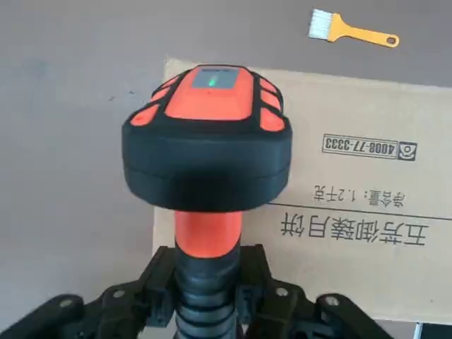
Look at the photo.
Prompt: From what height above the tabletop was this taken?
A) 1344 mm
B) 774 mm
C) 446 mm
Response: C

